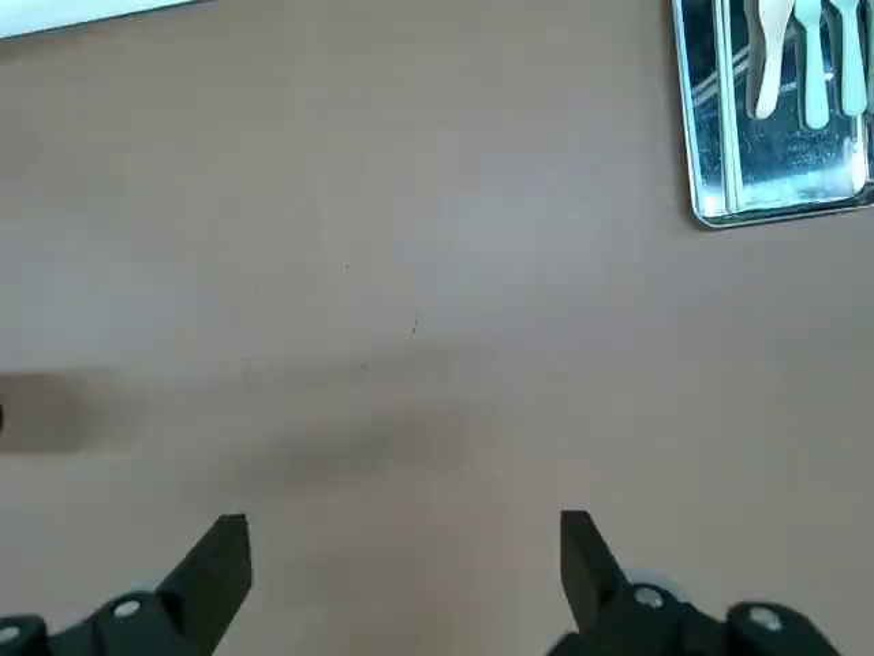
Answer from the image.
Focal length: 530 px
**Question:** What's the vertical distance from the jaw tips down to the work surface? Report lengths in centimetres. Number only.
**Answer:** 42.5

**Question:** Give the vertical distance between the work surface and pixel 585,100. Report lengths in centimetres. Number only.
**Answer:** 0.0

